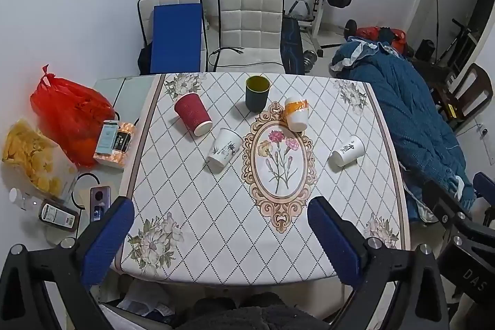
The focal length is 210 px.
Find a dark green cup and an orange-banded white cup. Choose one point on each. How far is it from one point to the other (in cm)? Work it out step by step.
Dark green cup: pixel (257, 92), depth ≈ 59.4 cm
Orange-banded white cup: pixel (297, 113), depth ≈ 59.5 cm
Difference in the image plane ≈ 13.3 cm
Depth difference = 59.5 - 59.4 = 0.1 cm
Total distance = √(difference in the image plane² + depth difference²) = √(13.3² + 0.1²) = 13.3 cm
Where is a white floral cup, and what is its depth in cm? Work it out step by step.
Position in the image: (224, 148)
Opposite edges: (216, 164), (233, 131)
Apparent span = √((233 - 216)² + (164 - 131)²) = 37 px
Real span ≈ 9.9 cm
Distance from the camera = focal length × real span / apparent span = 210 × 9.9 / 37 = 56.2 cm
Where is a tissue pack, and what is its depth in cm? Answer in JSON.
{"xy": [116, 143], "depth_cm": 58.4}
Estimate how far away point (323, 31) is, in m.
2.231
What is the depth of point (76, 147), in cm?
55.5
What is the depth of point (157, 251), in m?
0.472
